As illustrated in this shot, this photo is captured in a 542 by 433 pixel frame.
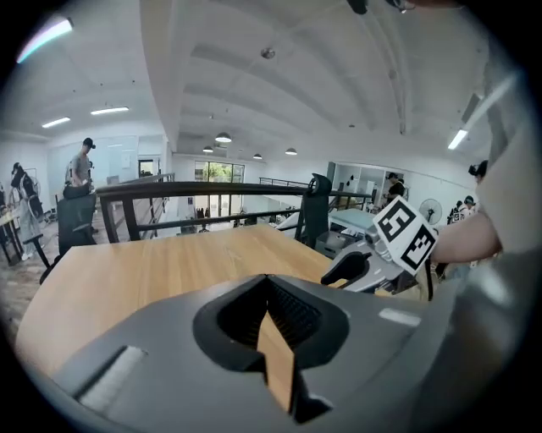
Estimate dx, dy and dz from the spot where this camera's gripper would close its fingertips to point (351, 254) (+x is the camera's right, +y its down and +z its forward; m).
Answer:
(0.147, 0.021, 0.106)

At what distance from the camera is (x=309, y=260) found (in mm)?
548

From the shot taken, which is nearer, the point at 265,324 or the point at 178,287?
the point at 265,324

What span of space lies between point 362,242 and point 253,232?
0.611m

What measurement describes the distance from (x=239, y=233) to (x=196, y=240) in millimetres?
235

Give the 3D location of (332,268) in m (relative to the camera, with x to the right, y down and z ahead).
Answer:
(0.122, 0.104, 0.227)

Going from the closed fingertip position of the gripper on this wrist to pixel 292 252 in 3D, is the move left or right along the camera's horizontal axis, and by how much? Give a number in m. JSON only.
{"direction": "right", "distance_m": 0.100}

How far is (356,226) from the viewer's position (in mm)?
1185

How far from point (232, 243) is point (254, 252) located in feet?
0.410

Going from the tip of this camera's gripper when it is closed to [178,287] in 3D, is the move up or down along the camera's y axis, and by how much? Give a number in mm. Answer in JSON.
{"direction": "down", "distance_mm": 164}

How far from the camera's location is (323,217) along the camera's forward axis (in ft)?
3.637

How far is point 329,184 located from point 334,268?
38.93 inches

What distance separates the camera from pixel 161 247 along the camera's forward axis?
468 millimetres

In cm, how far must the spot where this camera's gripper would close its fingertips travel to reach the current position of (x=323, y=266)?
48.5

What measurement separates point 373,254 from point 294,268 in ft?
1.157

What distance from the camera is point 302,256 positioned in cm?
56.9

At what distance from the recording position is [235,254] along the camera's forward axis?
1.738 feet

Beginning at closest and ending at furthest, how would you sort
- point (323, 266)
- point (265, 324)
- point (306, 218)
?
point (265, 324) → point (323, 266) → point (306, 218)

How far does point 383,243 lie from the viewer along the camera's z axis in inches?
6.20

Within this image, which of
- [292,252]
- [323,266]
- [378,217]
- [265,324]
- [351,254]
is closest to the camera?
[378,217]

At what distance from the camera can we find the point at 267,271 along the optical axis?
453mm

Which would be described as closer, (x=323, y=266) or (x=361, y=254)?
(x=361, y=254)

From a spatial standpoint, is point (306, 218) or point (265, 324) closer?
point (265, 324)

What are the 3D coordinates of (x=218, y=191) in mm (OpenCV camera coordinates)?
(-316, -150, 750)

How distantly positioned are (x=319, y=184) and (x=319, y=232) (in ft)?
1.295

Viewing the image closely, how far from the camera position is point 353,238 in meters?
1.111

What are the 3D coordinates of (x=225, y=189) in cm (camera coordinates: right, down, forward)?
(-27.9, -16.8, 76.9)
